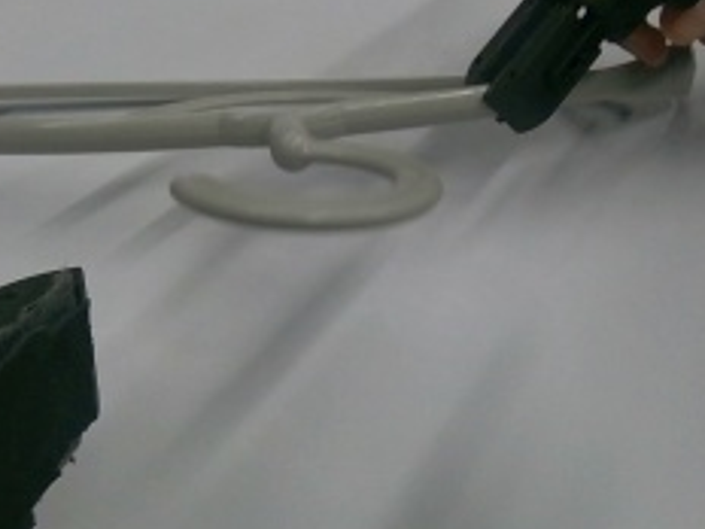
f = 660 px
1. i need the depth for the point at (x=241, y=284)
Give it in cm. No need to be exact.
23 cm.
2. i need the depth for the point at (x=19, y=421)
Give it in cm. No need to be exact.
7 cm.
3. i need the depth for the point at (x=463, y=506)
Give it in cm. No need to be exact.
18 cm.
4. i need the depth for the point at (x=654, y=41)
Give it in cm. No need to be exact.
26 cm.
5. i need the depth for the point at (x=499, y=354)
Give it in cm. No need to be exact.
21 cm.
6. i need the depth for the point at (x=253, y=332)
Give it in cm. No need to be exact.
21 cm.
